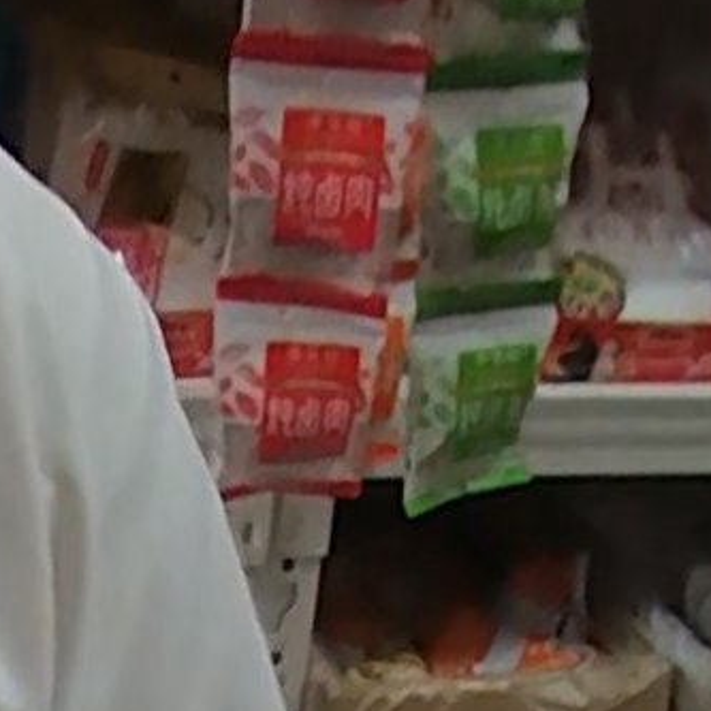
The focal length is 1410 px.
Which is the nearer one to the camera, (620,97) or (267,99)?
(267,99)

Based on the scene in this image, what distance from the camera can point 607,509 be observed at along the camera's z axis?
124.4cm

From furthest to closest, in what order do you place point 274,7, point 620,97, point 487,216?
point 620,97, point 487,216, point 274,7

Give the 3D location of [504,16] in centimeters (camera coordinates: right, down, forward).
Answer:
(7.1, -16.1, 68.5)

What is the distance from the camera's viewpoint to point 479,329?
0.78m

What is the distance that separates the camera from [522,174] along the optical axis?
722 mm

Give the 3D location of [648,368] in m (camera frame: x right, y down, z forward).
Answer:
(0.201, 0.009, 0.977)

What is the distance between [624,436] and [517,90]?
37.8 cm

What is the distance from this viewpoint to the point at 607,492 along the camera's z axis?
4.047ft

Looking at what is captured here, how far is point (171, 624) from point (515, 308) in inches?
22.23

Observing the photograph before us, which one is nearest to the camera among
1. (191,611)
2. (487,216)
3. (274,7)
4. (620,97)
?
(191,611)

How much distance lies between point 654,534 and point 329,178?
689 millimetres

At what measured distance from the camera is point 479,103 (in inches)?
28.07

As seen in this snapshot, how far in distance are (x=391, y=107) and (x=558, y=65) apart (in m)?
0.09

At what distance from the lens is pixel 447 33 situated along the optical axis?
2.221 ft

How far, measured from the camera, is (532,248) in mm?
741

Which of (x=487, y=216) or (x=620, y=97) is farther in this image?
(x=620, y=97)

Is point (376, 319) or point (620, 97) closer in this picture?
point (376, 319)

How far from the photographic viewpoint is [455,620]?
106.2cm

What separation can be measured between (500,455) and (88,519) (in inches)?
25.34

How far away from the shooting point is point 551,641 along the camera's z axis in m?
1.08

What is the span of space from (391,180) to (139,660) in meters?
0.50

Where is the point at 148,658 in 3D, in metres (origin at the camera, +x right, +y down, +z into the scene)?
(-0.033, 0.048, 0.218)
